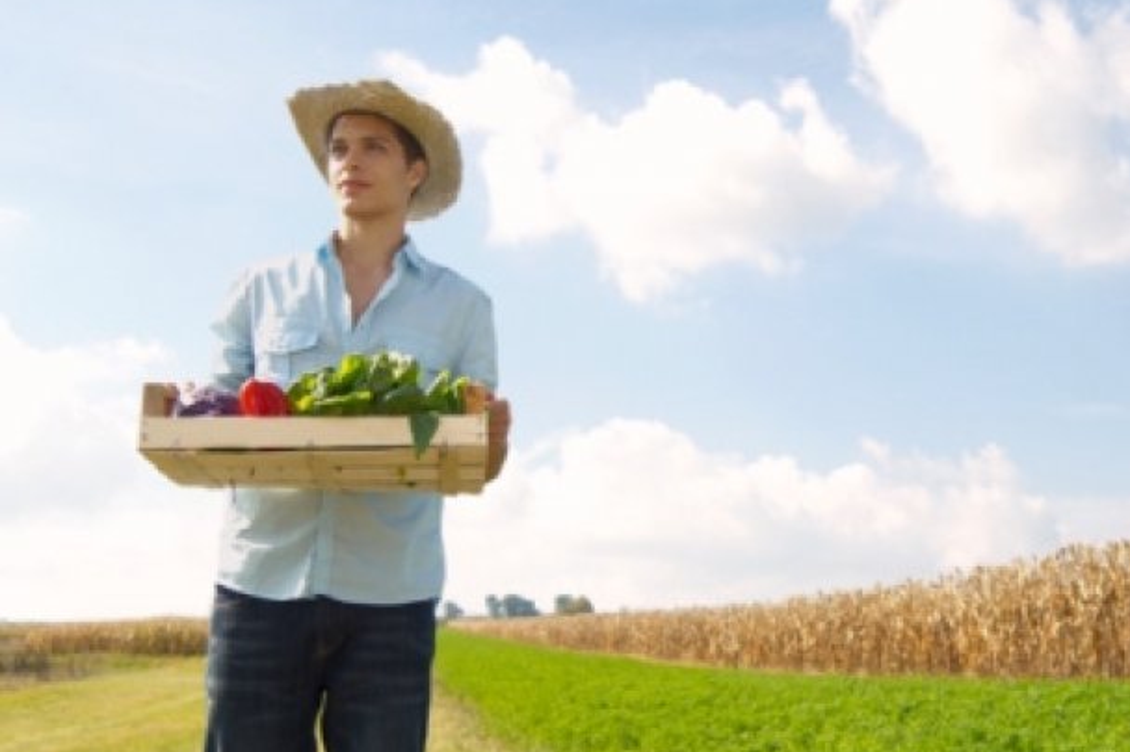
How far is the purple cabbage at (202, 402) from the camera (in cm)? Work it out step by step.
Edge pixels: (176, 402), (238, 402)
Physical size ≈ 16.4 cm
Apparent size = 238 - 176 = 62 px
Focal length ≈ 1440 px
Depth = focal length · physical size / apparent size = 1440 · 16.4 / 62 = 380.9 cm
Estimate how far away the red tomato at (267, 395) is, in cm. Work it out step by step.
Edge pixels: (238, 397), (288, 397)
Physical size ≈ 13.1 cm
Apparent size = 288 - 238 = 50 px
Depth = focal length · physical size / apparent size = 1440 · 13.1 / 50 = 377.3 cm
